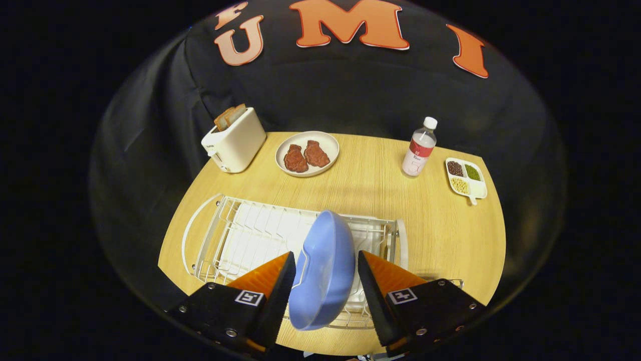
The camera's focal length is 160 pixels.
Operator: Find the distance between the spot at pixel column 273, row 111 and the camera.
Robot: 23.7in
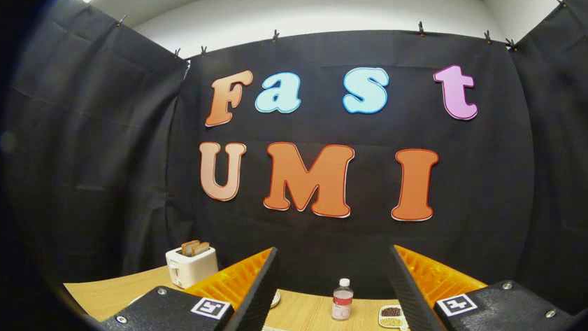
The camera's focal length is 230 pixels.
Operator: Find the distance between the spot at pixel column 204, row 36 and the camera.
Robot: 52.7in
